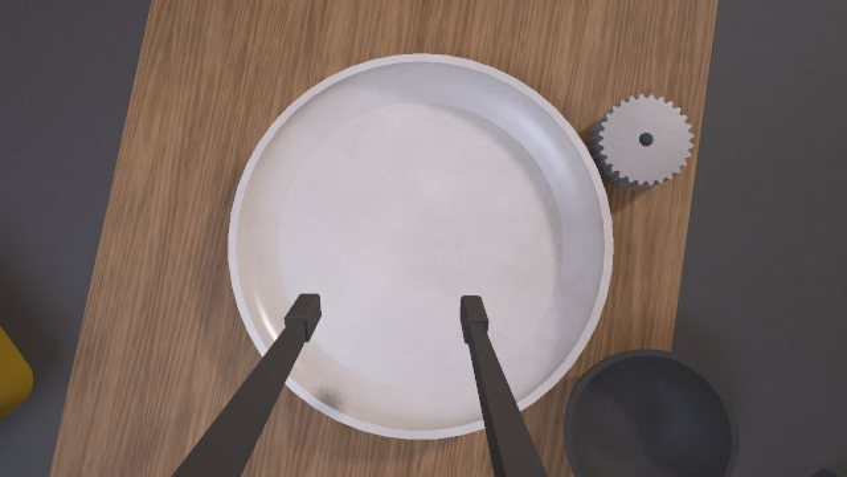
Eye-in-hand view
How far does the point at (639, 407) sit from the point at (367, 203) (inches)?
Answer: 6.9 inches
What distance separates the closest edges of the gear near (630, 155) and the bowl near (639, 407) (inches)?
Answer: 3.1 inches
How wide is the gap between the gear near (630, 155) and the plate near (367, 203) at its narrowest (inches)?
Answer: 0.3 inches
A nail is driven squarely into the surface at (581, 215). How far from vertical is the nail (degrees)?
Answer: 36 deg
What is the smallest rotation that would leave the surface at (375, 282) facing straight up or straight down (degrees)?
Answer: 0 deg
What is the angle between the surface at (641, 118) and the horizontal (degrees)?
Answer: 0 deg
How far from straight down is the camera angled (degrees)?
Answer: 4 deg
